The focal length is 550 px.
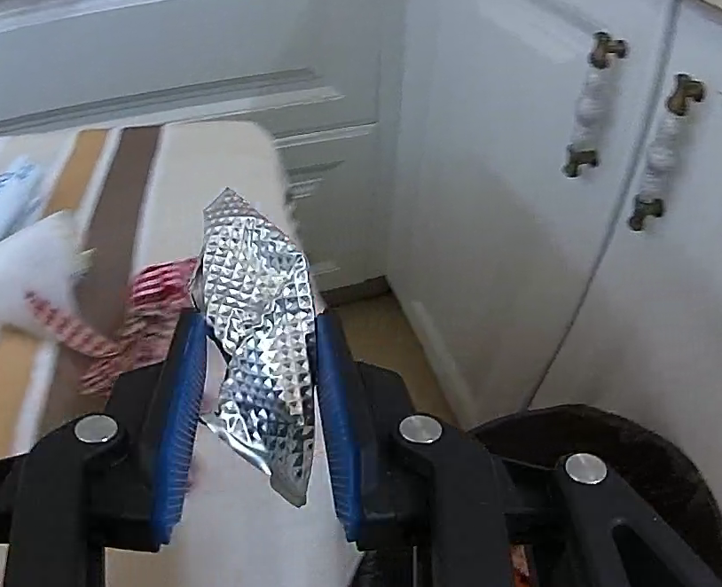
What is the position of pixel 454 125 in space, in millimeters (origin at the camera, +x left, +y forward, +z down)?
(-115, 621, -194)

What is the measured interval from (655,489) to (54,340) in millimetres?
437

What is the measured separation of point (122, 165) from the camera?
0.309 m

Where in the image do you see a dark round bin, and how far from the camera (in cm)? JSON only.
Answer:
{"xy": [643, 469], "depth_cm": 38.9}

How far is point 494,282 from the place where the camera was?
62.6 centimetres

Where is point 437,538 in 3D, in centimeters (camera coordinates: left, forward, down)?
(-1.1, 6.6, 3.2)

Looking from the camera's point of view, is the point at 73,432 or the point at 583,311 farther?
the point at 583,311

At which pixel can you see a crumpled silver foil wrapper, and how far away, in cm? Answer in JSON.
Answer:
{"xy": [265, 320], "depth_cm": 12.2}

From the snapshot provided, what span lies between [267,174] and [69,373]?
0.545ft

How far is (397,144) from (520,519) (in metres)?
0.757

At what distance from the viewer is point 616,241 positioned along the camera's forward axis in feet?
1.373

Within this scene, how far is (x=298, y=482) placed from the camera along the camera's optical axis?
11.4 cm

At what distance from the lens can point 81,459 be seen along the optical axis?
0.070m

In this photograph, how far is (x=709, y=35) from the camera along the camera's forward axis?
0.881 feet

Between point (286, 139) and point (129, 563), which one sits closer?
point (129, 563)

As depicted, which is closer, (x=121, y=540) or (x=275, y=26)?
(x=121, y=540)

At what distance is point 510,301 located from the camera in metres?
0.603

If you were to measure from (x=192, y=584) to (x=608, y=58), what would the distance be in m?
0.387

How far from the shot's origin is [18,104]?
1.744 ft
